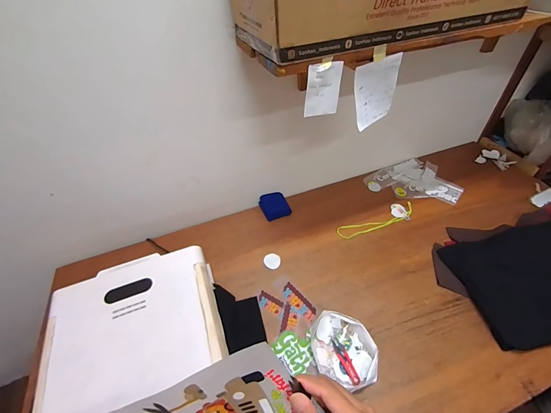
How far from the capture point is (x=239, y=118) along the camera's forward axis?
0.969m

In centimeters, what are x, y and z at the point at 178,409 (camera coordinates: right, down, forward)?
(-9.0, 18.8, 25.1)

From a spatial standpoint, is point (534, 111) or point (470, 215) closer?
point (470, 215)

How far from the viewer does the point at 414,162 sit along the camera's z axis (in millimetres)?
1328

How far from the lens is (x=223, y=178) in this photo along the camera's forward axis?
3.497 ft

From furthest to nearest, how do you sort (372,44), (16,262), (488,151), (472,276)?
(488,151) > (16,262) > (472,276) > (372,44)

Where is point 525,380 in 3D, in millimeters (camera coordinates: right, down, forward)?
(647, 450, 702)

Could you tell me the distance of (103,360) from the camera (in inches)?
24.70

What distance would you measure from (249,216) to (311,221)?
25.9 cm

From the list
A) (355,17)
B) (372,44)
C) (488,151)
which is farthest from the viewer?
(488,151)

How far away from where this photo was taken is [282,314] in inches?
33.32

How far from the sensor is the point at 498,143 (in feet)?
4.566

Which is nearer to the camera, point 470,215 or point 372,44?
point 372,44

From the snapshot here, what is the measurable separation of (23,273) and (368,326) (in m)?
1.540

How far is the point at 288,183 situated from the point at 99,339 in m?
0.824

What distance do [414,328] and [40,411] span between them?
3.032 ft

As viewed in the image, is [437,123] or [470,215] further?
[437,123]

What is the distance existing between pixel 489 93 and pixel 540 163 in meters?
0.385

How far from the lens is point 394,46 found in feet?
1.862

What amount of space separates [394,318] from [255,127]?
0.790m

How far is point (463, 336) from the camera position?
30.72 inches

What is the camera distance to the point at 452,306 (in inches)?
33.07

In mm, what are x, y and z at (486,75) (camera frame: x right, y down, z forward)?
(905, -563, 1163)
